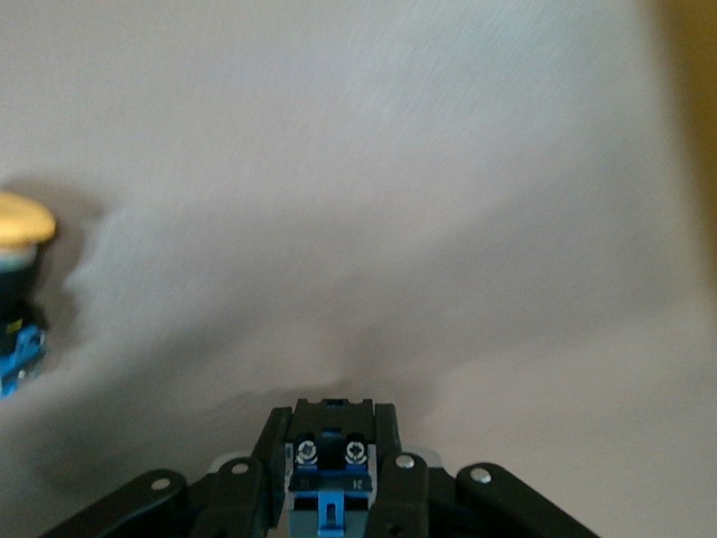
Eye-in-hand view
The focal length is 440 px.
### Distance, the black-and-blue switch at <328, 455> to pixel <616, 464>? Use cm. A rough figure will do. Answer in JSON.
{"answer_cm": 17}

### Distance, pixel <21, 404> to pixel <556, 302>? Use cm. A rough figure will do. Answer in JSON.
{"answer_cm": 24}

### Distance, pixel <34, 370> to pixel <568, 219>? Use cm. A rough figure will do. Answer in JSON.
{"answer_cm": 24}

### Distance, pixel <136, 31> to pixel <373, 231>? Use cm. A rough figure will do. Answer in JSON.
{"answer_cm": 12}

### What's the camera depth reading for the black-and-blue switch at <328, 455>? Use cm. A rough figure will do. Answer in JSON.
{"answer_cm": 14}

